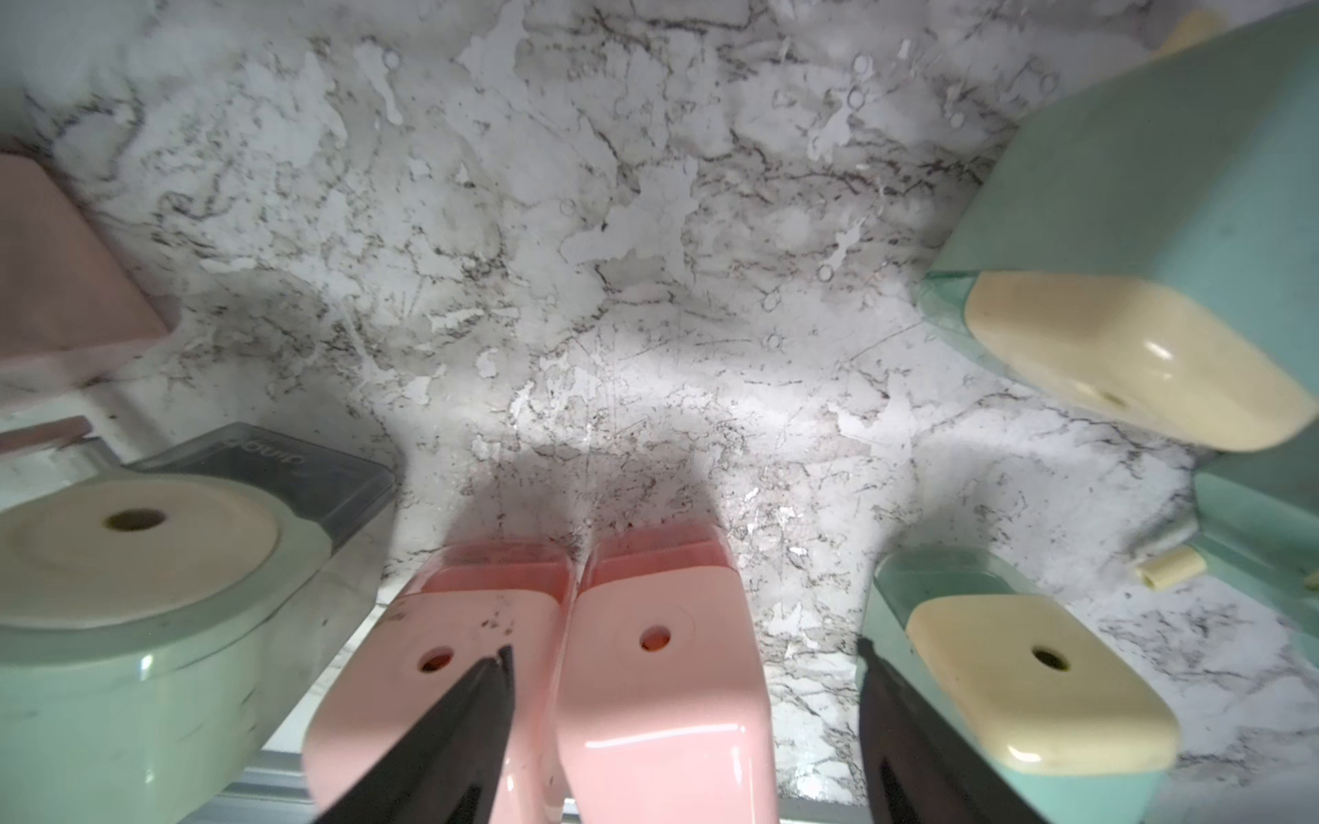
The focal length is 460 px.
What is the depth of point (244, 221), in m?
0.136
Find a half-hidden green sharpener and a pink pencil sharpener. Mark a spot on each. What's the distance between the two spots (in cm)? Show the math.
Half-hidden green sharpener: at (189, 576), depth ≈ 9.4 cm
Pink pencil sharpener: at (666, 742), depth ≈ 10.4 cm
Offset across the image ≈ 10.5 cm
Depth offset = 10.4 - 9.4 = 1.0 cm
Total distance = √(offset across the image² + depth offset²) = √(10.5² + 1.0²) = 10.5 cm
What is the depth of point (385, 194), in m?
0.136
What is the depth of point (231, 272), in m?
0.140
